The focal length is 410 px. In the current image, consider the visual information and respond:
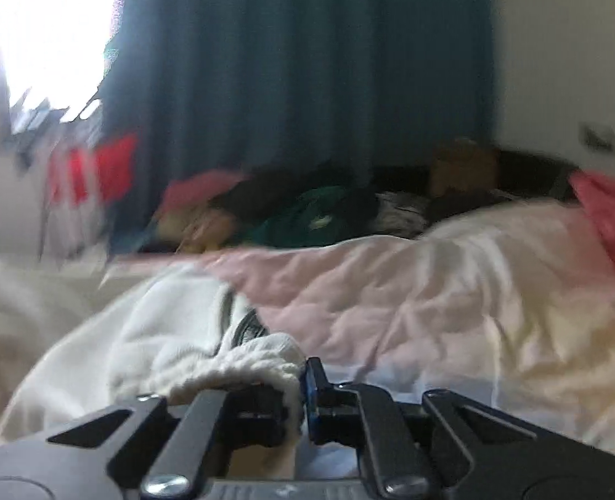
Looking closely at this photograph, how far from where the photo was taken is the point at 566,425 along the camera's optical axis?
0.313 m

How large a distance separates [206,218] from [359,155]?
0.744 metres

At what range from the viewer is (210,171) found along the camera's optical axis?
5.279ft

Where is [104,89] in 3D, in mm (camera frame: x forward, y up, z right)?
(1503, 696, -855)

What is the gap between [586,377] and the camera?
36.8 centimetres

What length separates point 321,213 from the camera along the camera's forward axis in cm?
129.9

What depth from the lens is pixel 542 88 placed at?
56.96 inches

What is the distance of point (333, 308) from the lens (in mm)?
529

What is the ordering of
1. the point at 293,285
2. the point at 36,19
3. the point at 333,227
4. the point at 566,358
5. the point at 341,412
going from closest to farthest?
1. the point at 341,412
2. the point at 566,358
3. the point at 293,285
4. the point at 333,227
5. the point at 36,19

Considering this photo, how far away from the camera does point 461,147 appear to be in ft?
4.996

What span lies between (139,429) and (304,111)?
1701 mm

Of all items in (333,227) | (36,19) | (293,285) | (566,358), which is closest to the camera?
(566,358)

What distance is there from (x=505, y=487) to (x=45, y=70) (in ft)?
7.202

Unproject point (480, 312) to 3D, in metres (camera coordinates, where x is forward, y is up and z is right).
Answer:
(0.489, -0.077, 0.221)

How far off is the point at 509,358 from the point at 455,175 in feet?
4.000

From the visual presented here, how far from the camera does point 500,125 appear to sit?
5.817 feet

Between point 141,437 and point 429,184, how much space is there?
1757 mm

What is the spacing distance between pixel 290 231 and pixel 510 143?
1.204 metres

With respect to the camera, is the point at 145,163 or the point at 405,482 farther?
the point at 145,163

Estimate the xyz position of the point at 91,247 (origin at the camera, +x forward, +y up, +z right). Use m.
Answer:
(1.240, 0.015, -0.718)

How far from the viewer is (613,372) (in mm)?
367

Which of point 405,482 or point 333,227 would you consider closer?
point 405,482
